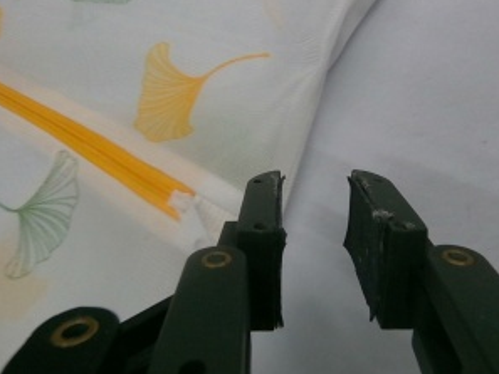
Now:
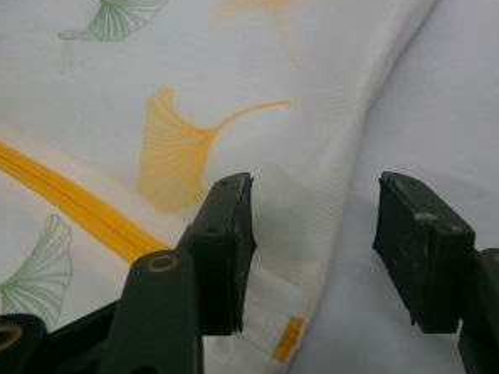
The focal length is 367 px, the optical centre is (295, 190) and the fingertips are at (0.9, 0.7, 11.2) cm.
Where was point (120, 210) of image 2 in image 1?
[119, 144]
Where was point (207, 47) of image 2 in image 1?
[199, 8]
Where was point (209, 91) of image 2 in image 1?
[199, 46]
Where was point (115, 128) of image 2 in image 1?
[117, 77]
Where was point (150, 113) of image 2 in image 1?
[149, 64]
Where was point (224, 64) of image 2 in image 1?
[213, 23]
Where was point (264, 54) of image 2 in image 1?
[248, 14]
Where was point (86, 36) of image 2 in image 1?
out of view
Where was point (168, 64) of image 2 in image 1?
[166, 23]
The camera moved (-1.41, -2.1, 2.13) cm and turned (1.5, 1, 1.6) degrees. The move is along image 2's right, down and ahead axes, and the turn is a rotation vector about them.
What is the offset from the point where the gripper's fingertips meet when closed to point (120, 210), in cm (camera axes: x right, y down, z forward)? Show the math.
Same point in image 1: (119, 144)
Lens distortion: small
Without the rotation = (119, 144) rotated by (-1.5, -1, -1.6) degrees = (110, 158)
Disparity in y = 158 - 210 = -52 px
Pixels from centre = 158 - 190 = -32 px
Depth = (focal length · move down - pixels from centre · move ahead) / disparity = (367 · (-2.1) - (-32) · 2.13) / (-52) = (-770.7 - (-68.16)) / (-52) = -702.54 / (-52) = 13.5 cm
Right of the camera = (x - centre x) · depth / focal length = (120 - 295) · 13.5 / 367 = -6.4 cm
Down from the camera = (y - centre y) · depth / focal length = (210 - 190) · 13.5 / 367 = 0.7 cm
Offset = (right, down, depth) - fingertips = (-6.4, 0.7, 13.5) - (0.9, 0.7, 11.2) = (-7.3, 0.0, 2.3) cm
Is that point where the fingertips would close? no
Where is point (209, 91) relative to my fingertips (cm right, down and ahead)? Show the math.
Same point in image 1: (199, 46)
Lens distortion: small
Without the rotation = (199, 46) rotated by (-1.5, -1, -1.6) degrees = (189, 59)
Disparity in y = 59 - 91 = -32 px
Pixels from centre = 59 - 190 = -131 px
Depth = (focal length · move down - pixels from centre · move ahead) / disparity = (367 · (-2.1) - (-131) · 2.13) / (-32) = (-770.7 - (-279.03)) / (-32) = -491.67 / (-32) = 15.4 cm
Right of the camera = (x - centre x) · depth / focal length = (209 - 295) · 15.4 / 367 = -3.6 cm
Down from the camera = (y - centre y) · depth / focal length = (91 - 190) · 15.4 / 367 = -4.2 cm
Offset = (right, down, depth) - fingertips = (-3.6, -4.2, 15.4) - (0.9, 0.7, 11.2) = (-4.5, -4.9, 4.2) cm
Is that point where the fingertips would close? no
